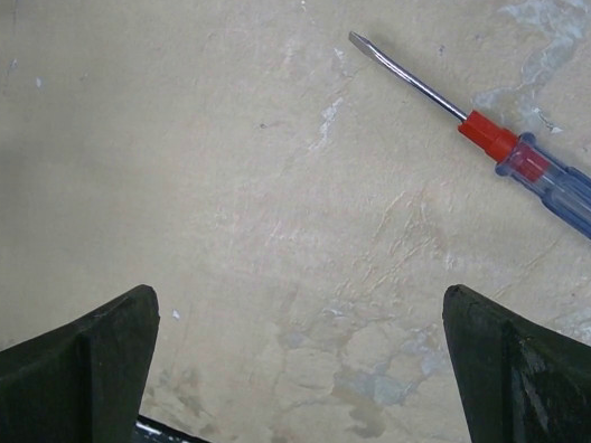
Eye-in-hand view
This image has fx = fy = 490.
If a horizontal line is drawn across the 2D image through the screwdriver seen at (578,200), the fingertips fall below it.
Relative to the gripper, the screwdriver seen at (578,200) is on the right.
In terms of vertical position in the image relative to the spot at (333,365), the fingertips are further up.
